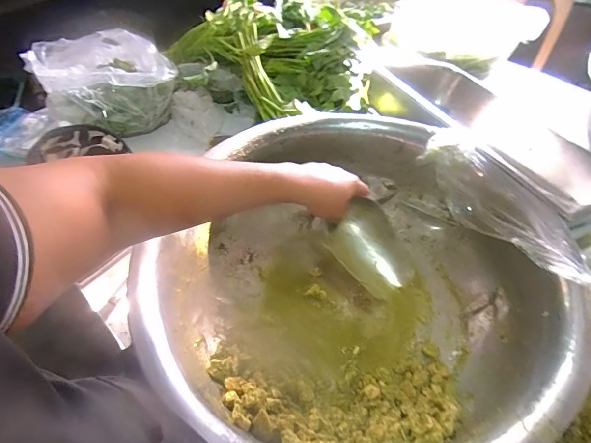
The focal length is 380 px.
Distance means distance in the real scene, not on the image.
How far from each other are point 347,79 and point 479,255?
1.704ft

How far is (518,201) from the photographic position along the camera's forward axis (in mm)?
538

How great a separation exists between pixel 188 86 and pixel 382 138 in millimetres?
515

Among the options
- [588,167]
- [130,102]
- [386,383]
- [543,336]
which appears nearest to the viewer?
[543,336]

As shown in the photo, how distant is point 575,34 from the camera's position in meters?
1.548

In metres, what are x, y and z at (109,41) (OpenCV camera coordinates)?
(-0.463, -0.444, 0.960)

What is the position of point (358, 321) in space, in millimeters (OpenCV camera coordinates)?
(99, 160, 590)

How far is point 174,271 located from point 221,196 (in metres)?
0.211

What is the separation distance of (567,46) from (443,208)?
139.1 centimetres

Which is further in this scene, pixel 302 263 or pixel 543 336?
pixel 302 263

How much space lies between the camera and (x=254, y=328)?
22.83 inches

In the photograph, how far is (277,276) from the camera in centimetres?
64.5

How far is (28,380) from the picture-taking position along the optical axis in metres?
0.183

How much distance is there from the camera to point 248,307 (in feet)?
2.005

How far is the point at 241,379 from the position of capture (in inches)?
19.25

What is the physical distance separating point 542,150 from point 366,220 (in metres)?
0.556

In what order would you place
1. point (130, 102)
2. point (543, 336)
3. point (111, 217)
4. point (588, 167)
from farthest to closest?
point (130, 102), point (588, 167), point (543, 336), point (111, 217)

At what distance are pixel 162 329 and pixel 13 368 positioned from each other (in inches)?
10.18

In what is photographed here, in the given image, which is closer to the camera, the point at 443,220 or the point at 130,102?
the point at 443,220

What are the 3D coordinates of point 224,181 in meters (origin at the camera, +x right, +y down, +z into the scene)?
(-0.068, -0.038, 0.364)

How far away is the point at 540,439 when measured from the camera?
1.105 feet

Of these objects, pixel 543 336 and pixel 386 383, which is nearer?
pixel 543 336

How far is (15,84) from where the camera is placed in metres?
1.859
